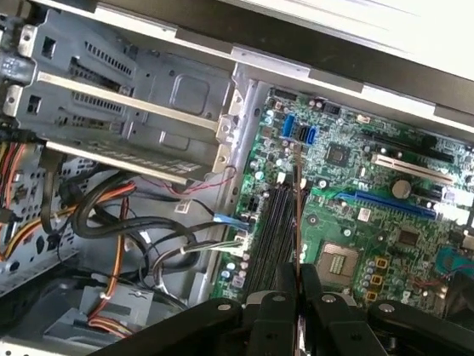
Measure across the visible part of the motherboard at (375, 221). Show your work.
Actual size ≈ 23.8 cm
Edge pixels: (240, 190), (459, 241)
Size in the image = √((459 − 240)² + (241 − 190)²) = 225 px
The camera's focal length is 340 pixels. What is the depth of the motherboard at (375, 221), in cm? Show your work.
Distance from the camera = focal length × actual size ÷ size in the image = 340 × 23.8 ÷ 225 = 36.0 cm
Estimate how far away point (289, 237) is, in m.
0.34
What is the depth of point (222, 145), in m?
0.20
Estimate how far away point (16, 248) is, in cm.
25.0
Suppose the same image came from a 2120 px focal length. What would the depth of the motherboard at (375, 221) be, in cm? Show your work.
Distance from the camera = focal length × actual size ÷ size in the image = 2120 × 23.8 ÷ 225 = 224.2 cm
